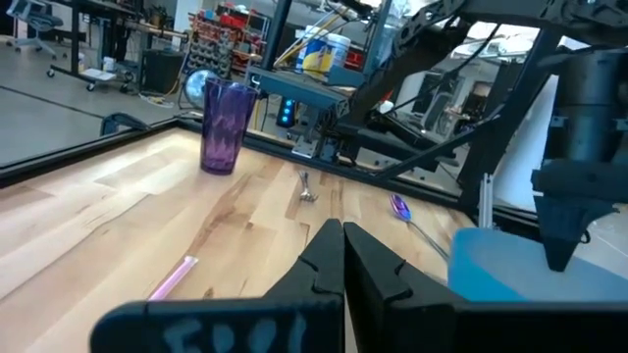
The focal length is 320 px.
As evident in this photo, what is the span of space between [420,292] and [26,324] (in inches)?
9.99

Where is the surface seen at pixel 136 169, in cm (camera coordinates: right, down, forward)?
(-21.3, -1.2, 37.3)

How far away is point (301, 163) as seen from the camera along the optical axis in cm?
51.6

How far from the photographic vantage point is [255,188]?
406mm

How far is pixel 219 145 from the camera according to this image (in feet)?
1.344

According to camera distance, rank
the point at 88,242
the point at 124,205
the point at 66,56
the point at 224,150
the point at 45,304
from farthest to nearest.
the point at 66,56 > the point at 224,150 > the point at 124,205 > the point at 88,242 > the point at 45,304

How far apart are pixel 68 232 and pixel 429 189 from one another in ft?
1.634

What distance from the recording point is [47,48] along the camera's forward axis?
303.2 centimetres

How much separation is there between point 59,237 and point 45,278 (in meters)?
0.044

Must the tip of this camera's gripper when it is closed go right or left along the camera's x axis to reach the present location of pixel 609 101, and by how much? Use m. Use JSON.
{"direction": "right", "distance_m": 0.228}

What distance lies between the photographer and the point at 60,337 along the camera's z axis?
0.642ft

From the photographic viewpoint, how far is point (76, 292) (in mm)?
223

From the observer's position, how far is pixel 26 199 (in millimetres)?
286

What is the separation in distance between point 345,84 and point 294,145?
20.1cm

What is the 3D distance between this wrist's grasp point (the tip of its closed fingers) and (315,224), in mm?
266

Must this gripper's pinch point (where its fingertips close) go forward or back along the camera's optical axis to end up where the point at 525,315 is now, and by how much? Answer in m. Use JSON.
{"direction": "back", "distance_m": 0.075}

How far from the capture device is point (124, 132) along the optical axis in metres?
0.432

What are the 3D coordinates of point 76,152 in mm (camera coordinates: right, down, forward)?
(-278, -31, 362)

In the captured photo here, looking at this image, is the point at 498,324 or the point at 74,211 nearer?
the point at 498,324

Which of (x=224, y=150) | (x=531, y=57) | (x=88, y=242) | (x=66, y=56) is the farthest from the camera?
(x=66, y=56)

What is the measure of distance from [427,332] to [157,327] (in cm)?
3.5

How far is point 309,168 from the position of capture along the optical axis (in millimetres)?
500

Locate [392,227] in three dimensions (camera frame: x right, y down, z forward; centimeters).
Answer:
(9.8, 6.3, 41.0)

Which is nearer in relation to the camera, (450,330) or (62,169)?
(450,330)

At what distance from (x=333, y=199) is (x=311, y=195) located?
0.032 meters

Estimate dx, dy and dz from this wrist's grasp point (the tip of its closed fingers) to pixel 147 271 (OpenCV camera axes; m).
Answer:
(-0.146, 0.055, 0.144)

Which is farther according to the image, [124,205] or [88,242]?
[124,205]
